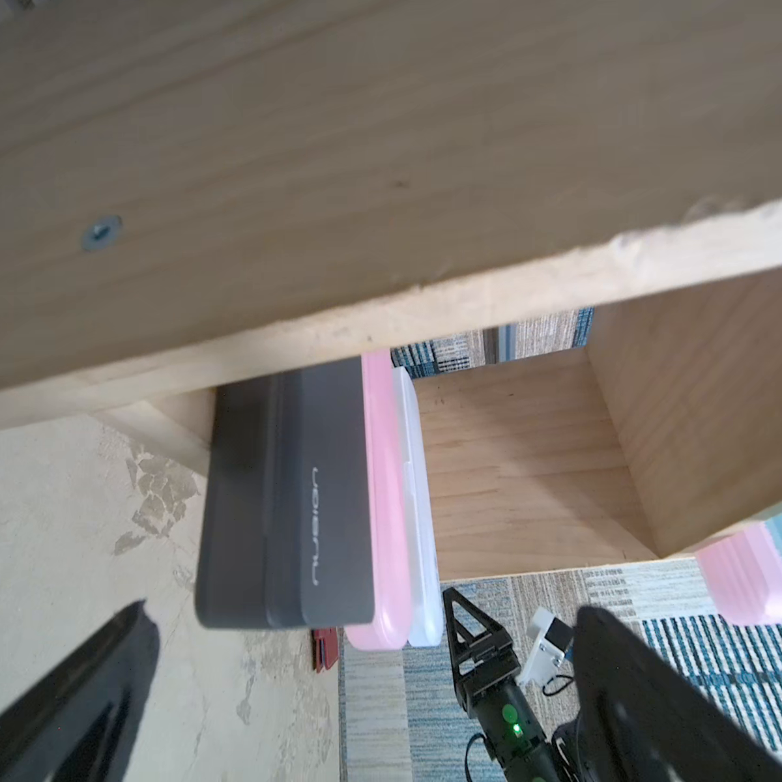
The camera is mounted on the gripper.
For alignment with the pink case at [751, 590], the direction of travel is right.
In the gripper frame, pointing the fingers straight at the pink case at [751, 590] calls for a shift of 0.235 meters right and 0.141 meters down.
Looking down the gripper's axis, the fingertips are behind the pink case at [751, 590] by 0.122 meters.
